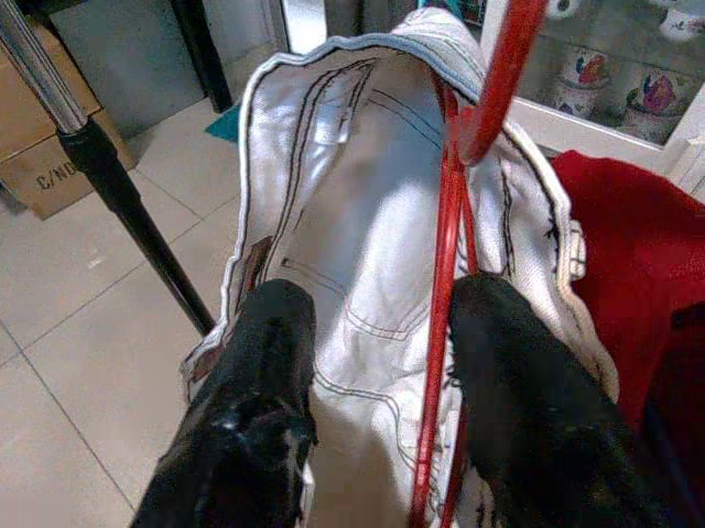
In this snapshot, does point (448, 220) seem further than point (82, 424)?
No

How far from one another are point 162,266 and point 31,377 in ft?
2.71

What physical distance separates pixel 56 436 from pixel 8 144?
0.74 metres

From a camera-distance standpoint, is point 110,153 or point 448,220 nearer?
point 448,220

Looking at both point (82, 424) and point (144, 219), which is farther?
point (82, 424)

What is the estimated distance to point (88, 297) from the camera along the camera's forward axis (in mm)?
1096

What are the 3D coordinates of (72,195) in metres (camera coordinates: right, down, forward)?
(-0.827, -0.193, 1.288)

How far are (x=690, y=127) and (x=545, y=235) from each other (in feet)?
2.01

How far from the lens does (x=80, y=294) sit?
3.625ft

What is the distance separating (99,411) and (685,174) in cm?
110.1

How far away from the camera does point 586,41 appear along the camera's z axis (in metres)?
0.67

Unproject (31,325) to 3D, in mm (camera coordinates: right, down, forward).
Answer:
(-781, 153, 1064)

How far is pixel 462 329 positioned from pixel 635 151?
2.206 feet

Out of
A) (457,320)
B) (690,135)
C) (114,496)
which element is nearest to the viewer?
(457,320)

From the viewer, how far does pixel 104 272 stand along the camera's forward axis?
1140mm

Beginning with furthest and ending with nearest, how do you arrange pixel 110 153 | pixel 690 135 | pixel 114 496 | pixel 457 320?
pixel 114 496 → pixel 690 135 → pixel 110 153 → pixel 457 320

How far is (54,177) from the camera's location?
1.23m

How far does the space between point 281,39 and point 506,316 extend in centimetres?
169.4

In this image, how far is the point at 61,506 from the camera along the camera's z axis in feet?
2.70

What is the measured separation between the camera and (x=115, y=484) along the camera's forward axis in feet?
2.74

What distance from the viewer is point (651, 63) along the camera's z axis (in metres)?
0.62

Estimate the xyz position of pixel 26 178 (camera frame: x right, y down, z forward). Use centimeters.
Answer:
(-88.5, -22.2, 118.8)

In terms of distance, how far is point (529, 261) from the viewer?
0.10 m
